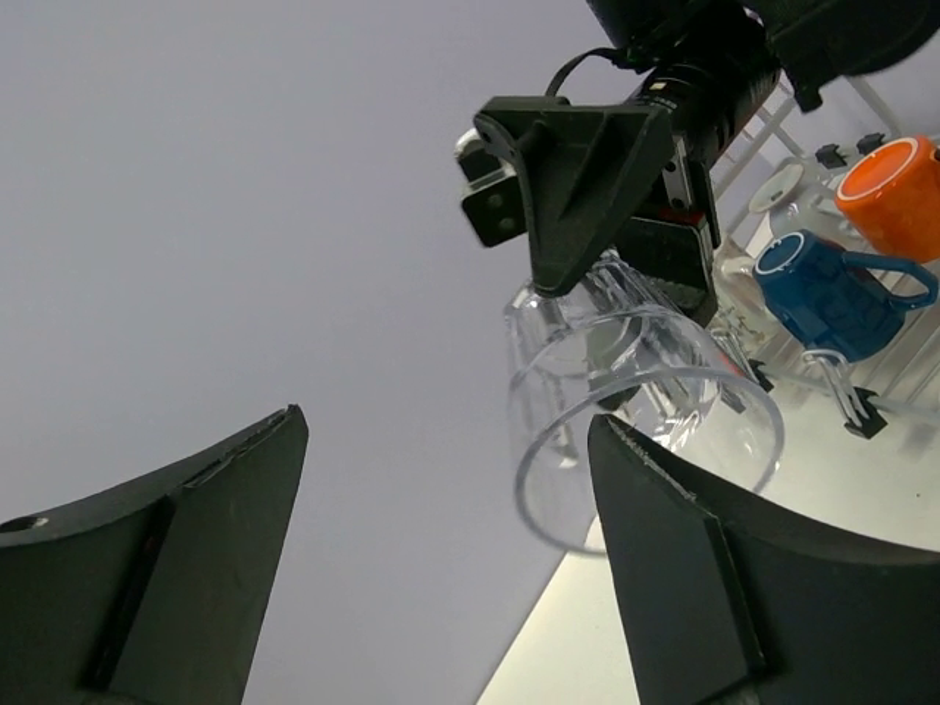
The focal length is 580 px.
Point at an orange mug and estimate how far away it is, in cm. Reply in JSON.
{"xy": [889, 194], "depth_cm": 48.4}
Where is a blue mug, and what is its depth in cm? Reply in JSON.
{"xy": [820, 290], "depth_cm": 47.6}
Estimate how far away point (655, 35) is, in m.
0.28
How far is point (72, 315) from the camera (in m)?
0.58
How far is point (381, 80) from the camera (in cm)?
70.9
